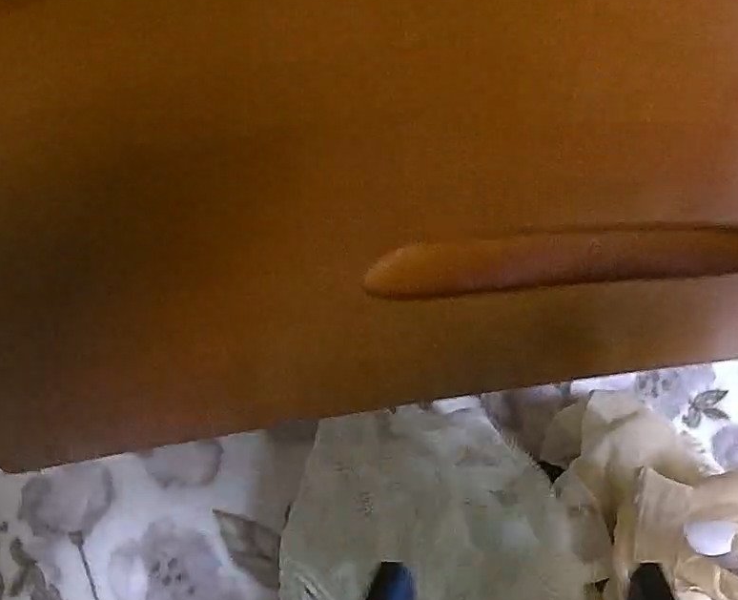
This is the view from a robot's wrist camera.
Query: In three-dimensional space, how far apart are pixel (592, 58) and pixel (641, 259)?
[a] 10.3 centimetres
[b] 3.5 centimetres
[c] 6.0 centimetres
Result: c
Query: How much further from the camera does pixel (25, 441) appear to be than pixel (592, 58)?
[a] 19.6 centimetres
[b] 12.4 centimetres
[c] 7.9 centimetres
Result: c
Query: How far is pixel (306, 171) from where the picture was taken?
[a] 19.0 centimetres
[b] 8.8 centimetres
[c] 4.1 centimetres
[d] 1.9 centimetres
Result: b
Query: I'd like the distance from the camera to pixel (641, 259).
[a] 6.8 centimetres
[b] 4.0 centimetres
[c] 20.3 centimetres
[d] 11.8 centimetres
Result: d
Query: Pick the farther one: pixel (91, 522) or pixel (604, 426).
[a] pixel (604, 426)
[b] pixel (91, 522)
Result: b
